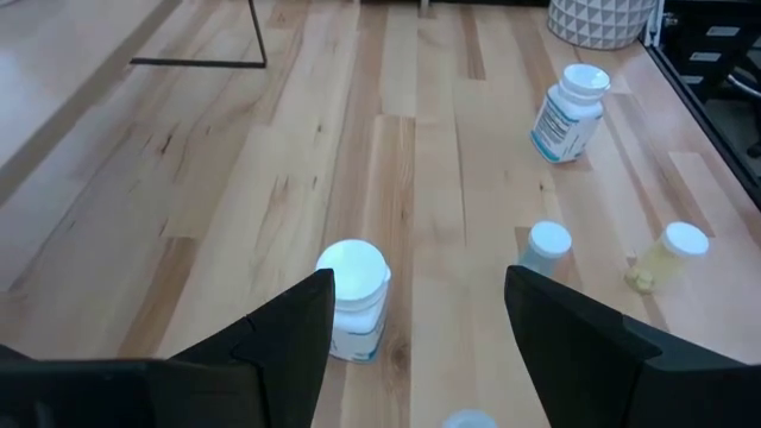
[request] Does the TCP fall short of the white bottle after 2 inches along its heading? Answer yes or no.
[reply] Yes
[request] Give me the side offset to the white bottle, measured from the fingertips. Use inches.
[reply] My estimate is 1.0 inches left.
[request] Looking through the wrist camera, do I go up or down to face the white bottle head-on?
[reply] It has to go down to point at the white bottle.
